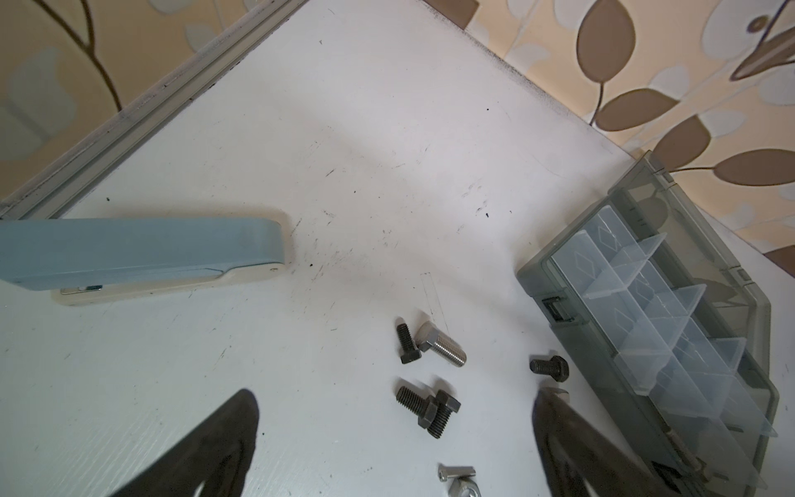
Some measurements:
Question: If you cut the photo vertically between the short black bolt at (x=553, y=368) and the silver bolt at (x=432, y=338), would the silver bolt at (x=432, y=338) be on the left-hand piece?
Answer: Yes.

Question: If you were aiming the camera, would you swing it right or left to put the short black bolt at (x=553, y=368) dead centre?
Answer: Right.

